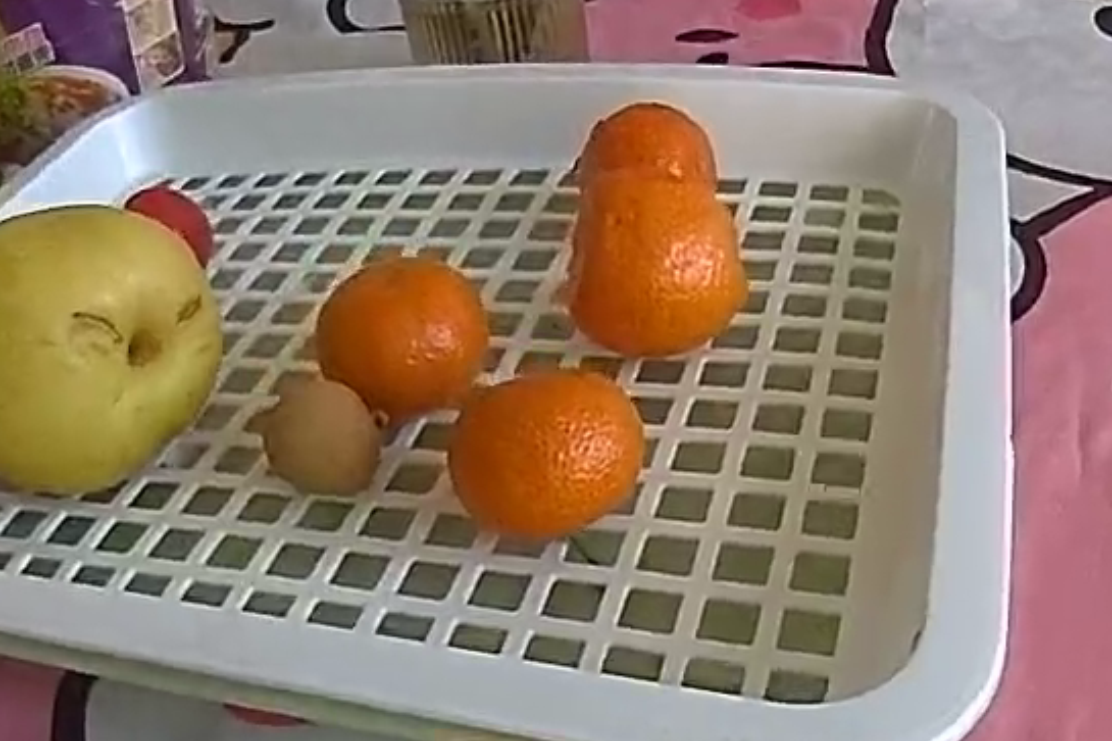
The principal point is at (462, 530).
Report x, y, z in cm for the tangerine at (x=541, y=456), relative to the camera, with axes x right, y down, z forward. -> (1.6, -1.4, 24.1)
